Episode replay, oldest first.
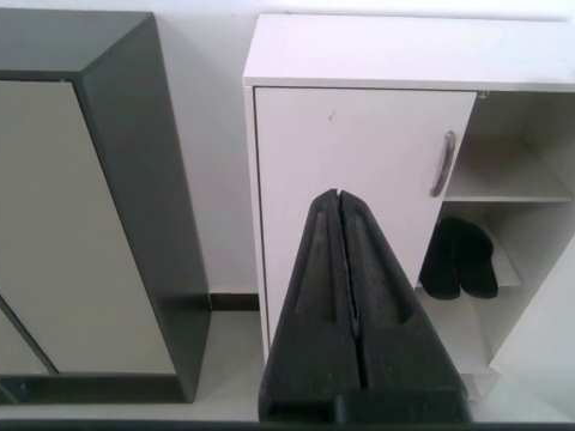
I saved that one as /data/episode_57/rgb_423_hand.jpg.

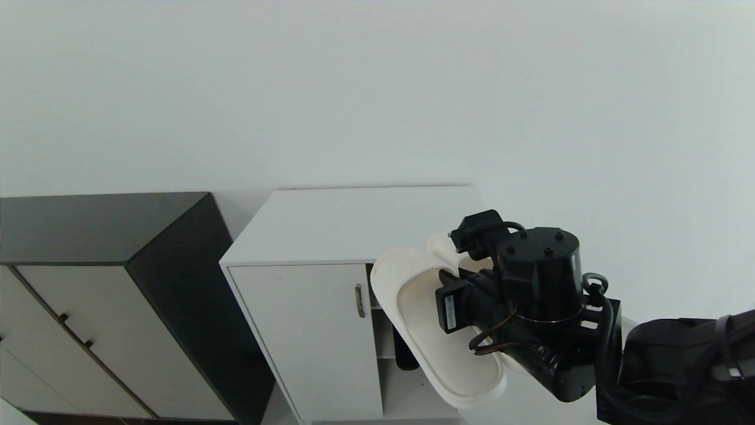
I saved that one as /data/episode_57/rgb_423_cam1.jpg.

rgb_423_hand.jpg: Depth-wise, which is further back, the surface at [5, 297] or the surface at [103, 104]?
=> surface at [5, 297]
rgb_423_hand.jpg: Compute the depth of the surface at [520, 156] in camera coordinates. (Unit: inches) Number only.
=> 27.5
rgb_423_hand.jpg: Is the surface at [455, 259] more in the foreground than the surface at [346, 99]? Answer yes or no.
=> no
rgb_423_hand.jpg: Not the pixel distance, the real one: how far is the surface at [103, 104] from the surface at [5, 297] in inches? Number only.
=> 16.4
